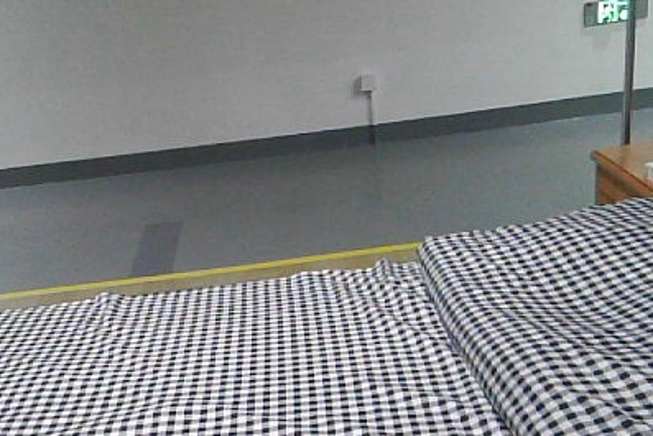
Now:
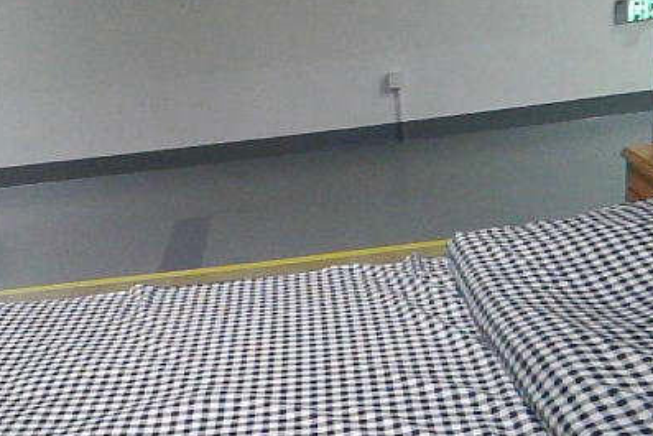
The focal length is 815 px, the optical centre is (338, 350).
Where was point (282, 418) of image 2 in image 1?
[249, 430]
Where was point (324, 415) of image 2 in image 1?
[293, 426]
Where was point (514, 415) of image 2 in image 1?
[483, 423]
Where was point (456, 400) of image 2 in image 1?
[426, 409]
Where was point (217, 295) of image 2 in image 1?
[185, 303]
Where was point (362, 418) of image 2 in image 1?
[331, 428]
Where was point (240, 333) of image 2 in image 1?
[208, 341]
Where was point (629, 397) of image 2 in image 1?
[598, 404]
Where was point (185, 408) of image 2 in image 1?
[149, 421]
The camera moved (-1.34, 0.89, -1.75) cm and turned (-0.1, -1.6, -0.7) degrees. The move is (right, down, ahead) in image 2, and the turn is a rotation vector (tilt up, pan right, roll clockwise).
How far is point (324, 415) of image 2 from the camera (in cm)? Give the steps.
Match in image 1: (293, 426)
Lens distortion: small
With the camera's turn undone = (293, 426) rotated by (0.1, 1.6, 0.7) degrees = (315, 424)
Parallax in x = 315 - 324 = -9 px, too small to triangulate
Depth by eye ≈ 104.6 cm
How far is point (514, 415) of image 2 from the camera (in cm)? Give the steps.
Match in image 1: (483, 423)
Lens distortion: small
With the camera's turn undone = (483, 423) rotated by (0.1, 1.6, 0.7) degrees = (506, 424)
Parallax in y = 424 - 415 = 9 px, too small to triangulate
Depth by eye ≈ 99.1 cm
